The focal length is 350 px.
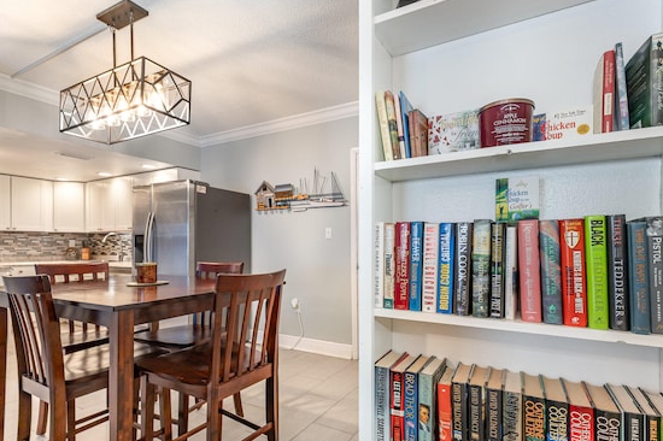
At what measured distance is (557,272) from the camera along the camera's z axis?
0.76 meters

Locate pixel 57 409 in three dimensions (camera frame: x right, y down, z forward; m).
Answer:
(-0.95, 0.66, 1.23)

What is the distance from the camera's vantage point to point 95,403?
2.32 m

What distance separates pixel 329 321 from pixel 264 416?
129 cm

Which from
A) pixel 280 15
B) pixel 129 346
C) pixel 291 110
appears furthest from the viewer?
pixel 291 110

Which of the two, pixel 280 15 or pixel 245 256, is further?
pixel 245 256

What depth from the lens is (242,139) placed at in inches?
156

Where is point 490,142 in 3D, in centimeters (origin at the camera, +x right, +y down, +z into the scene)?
(40, -19, 86)

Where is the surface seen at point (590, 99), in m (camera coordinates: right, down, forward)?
(0.68, -0.32, 0.90)

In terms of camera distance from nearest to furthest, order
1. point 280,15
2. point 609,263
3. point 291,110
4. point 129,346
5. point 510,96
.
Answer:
point 609,263, point 510,96, point 129,346, point 280,15, point 291,110

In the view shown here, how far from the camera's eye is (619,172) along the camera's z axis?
2.82 ft

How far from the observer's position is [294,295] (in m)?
3.54

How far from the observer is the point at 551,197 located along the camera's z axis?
93 centimetres

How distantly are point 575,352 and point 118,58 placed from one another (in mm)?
3049

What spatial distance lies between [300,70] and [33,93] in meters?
2.16

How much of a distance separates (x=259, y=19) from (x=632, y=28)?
72.1 inches

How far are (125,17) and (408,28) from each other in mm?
1756

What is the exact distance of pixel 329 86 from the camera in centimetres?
294

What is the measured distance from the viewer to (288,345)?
11.6 ft

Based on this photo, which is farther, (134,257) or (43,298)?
(134,257)

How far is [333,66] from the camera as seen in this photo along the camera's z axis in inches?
104

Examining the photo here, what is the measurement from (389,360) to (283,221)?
109 inches

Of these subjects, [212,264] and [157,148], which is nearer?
[212,264]
